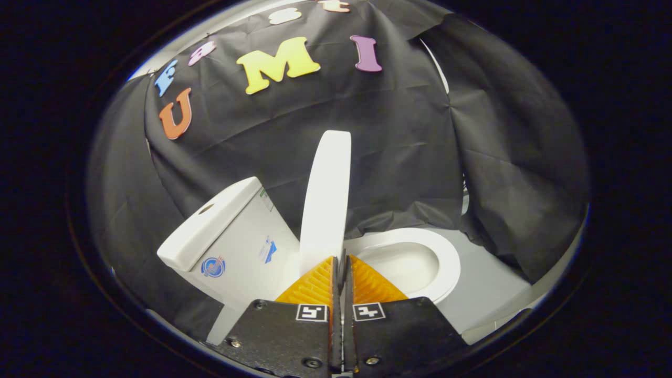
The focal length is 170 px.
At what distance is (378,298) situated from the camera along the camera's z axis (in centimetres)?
7.6

